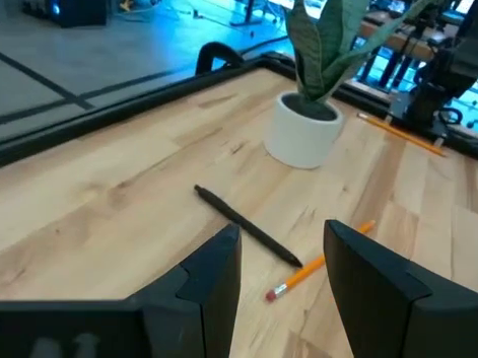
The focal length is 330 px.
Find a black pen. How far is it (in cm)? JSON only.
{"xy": [208, 196], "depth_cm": 36.4}
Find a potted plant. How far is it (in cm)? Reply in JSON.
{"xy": [306, 123], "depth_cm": 42.5}
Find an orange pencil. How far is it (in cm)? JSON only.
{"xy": [312, 267], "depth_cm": 32.2}
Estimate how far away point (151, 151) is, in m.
0.415
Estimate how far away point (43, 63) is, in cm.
243.0
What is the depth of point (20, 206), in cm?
30.0
